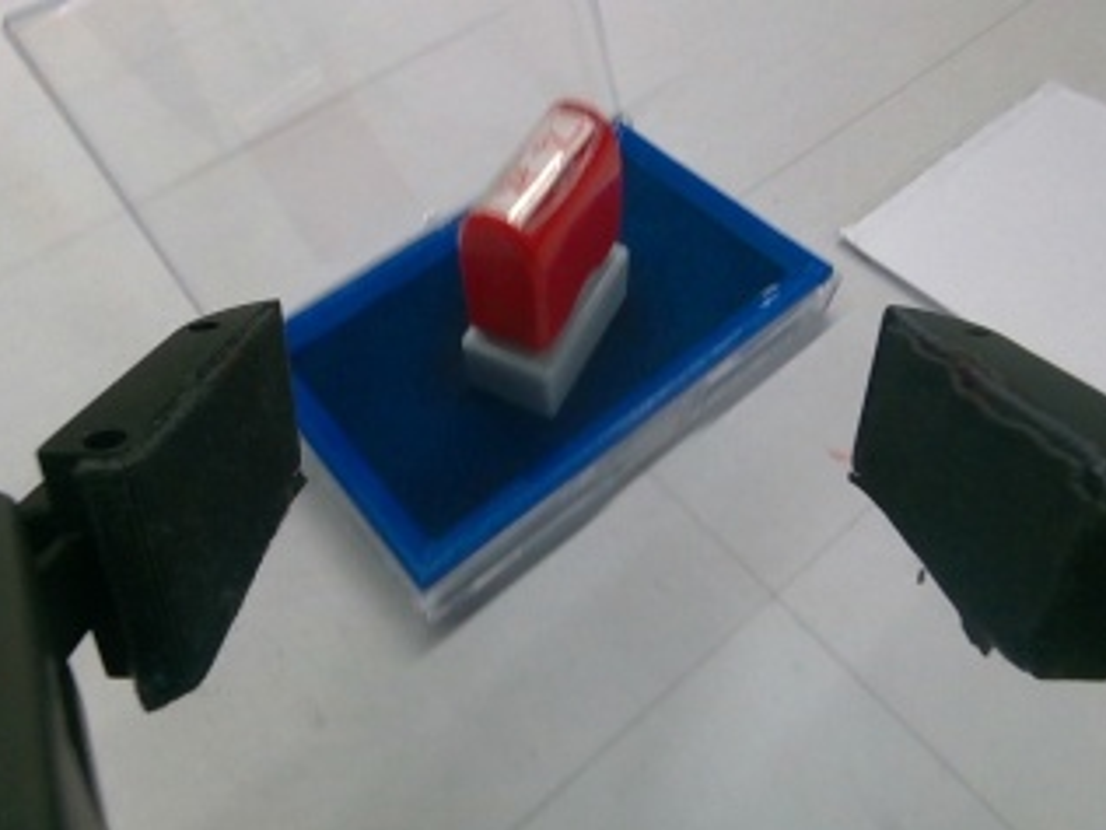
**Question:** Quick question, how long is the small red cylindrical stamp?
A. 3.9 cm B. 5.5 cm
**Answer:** B

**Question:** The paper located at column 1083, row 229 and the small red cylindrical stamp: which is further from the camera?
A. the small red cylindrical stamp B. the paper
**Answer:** B

